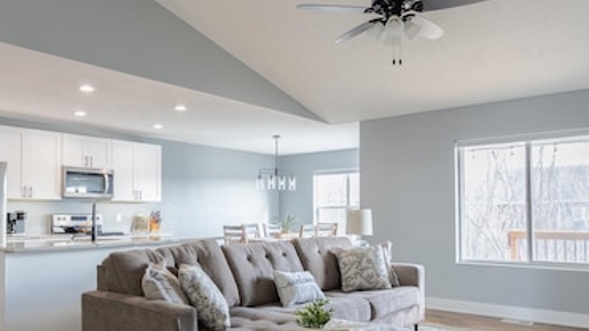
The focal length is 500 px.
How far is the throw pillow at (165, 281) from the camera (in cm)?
303.4
